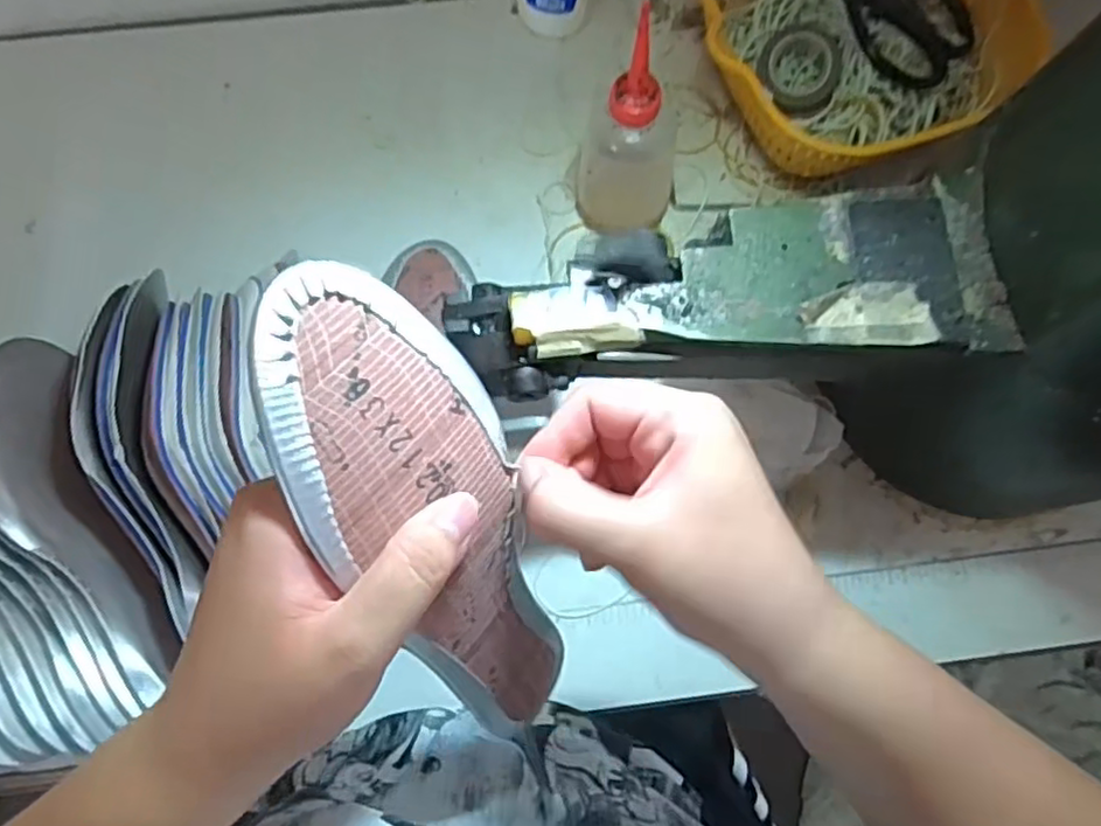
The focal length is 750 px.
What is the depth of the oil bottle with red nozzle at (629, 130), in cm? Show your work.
Edges: (644, 0), (632, 232)
Actual span ≈ 14.5 cm
Apparent span = √((644 − 632)² + (232 − 0)²) = 232 px
Depth = focal length × actual span / apparent span = 750 × 14.5 / 232 = 46.9 cm
